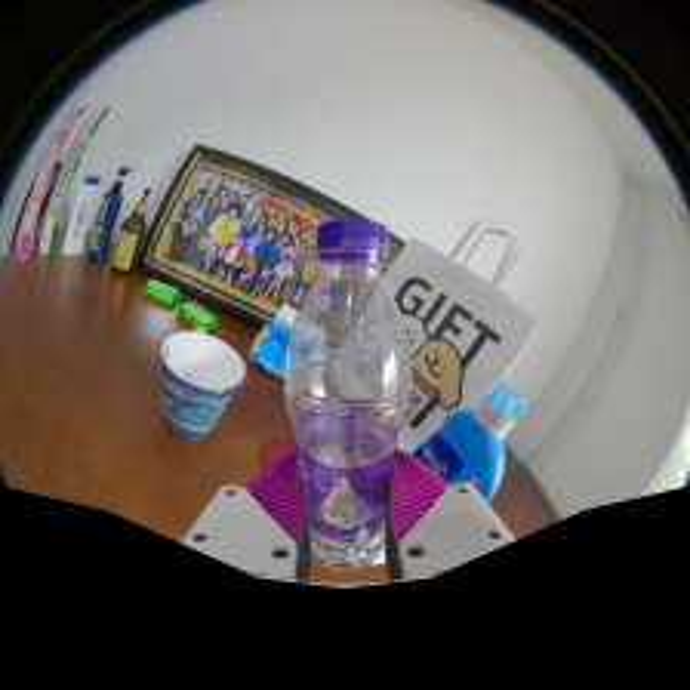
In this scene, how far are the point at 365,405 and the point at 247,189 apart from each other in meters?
0.621

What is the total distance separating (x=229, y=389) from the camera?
9.36 inches

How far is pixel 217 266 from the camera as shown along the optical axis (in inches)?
21.77

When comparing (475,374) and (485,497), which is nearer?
(485,497)

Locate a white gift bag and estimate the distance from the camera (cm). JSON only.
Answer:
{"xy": [463, 334], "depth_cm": 41.5}

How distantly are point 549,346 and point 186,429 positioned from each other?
47.55 inches

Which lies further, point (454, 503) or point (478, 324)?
point (478, 324)

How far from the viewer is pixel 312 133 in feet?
1.680

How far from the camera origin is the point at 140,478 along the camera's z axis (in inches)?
7.11

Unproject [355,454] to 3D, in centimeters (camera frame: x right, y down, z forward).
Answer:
(0.3, 4.2, 9.7)

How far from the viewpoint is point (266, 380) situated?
465mm

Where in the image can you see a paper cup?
[201,383]

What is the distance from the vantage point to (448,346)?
1.416ft

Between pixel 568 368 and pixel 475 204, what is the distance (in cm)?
85.6

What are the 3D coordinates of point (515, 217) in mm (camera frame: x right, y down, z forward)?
(541, -404, 661)

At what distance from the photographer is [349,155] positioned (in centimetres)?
55.2

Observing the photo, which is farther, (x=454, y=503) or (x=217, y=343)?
(x=217, y=343)

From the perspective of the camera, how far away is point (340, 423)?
3.63 inches

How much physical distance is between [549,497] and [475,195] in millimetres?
1142

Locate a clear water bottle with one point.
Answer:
[343,395]

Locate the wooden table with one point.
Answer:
(78,386)
